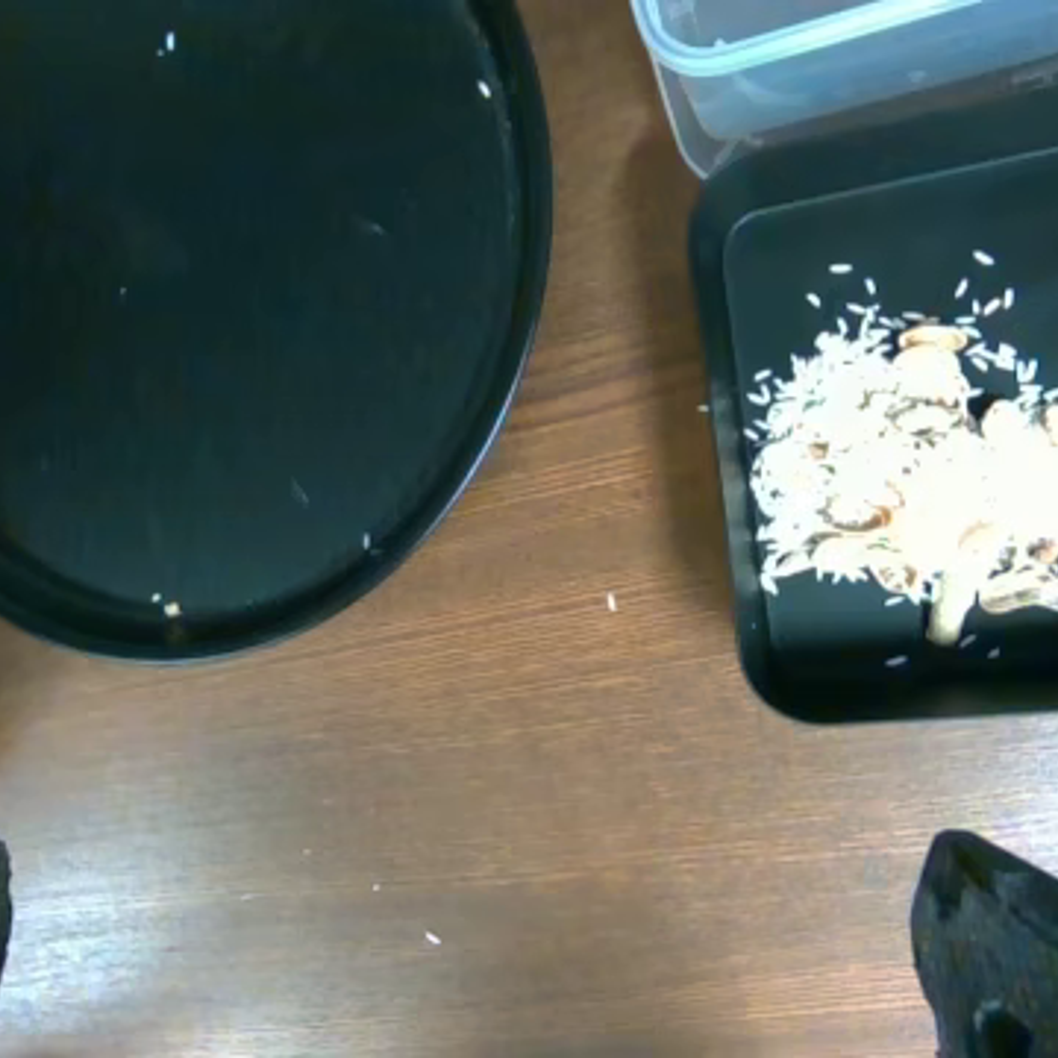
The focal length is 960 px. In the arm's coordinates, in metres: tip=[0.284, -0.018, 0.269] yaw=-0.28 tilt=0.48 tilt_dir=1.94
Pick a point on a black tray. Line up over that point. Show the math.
Black tray: pixel (1009, 177)
Spot straight below the gripper: (678, 584)
Error right in the image ≈ 0.106 m
Error up in the image ≈ 0.141 m
Image right, in the arm's axes = (cos(yaw), sin(yaw)) = (cos(-0.28), sin(-0.28)) = (0.961, -0.276)
Image up, in the arm's axes = (-sin(yaw), cos(yaw)) = (0.276, 0.961)
Move = error right * image right + error up * image up = 0.106 * (0.961, -0.276) + 0.141 * (0.276, 0.961) = (0.141, 0.106) m
Target = tip + move = (0.284, -0.018) + (0.141, 0.106) = (0.425, 0.088) m
Distance to move = sqrt(0.141^2 + 0.106^2) = 0.176 m
Lined up already (within 0.02 m)? 0.176 >= 0.02, so no
